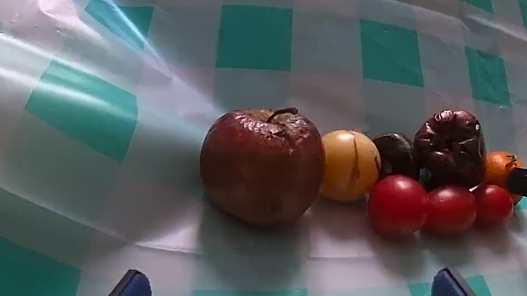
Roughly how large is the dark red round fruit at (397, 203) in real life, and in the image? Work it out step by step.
Real size ~ 3.6 cm
Endpoints: (397, 174), (397, 237)
Size in pixels = 237 - 174 = 63 px
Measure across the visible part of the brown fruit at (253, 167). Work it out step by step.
Real size ~ 6.3 cm
Endpoints: (200, 169), (323, 166)
Size in pixels = sqrt((323 - 200)**2 + (169 - 166)**2) = 123 px
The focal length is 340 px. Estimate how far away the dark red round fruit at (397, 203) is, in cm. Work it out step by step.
Depth = focal length * real size / size in pixels = 340 * 3.6 / 63 = 19.4 cm
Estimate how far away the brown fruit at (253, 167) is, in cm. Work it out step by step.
Depth = focal length * real size / size in pixels = 340 * 6.3 / 123 = 17.4 cm
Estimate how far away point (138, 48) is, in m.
0.215
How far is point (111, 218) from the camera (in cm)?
15.2
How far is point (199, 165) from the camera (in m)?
0.197
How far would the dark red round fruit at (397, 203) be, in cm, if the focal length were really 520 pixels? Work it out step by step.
Depth = focal length * real size / size in pixels = 520 * 3.6 / 63 = 29.7 cm
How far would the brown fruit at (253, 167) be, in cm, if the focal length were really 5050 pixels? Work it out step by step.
Depth = focal length * real size / size in pixels = 5050 * 6.3 / 123 = 258.7 cm
